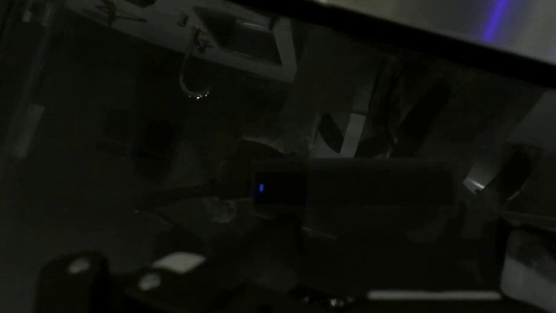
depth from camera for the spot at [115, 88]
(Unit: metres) 0.195 m.
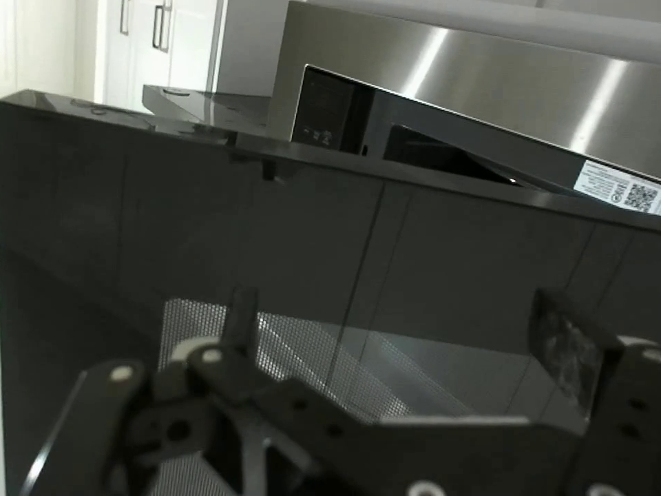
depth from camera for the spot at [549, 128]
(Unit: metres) 0.465 m.
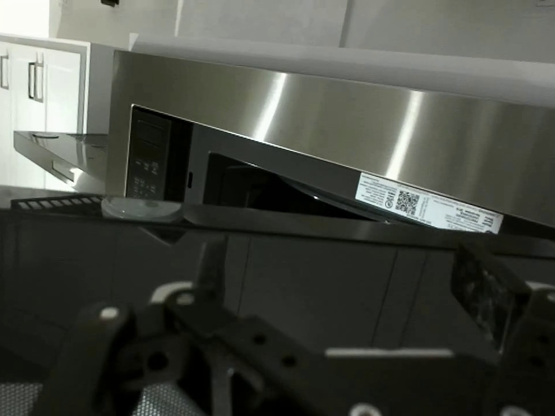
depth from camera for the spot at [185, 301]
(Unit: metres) 0.112 m.
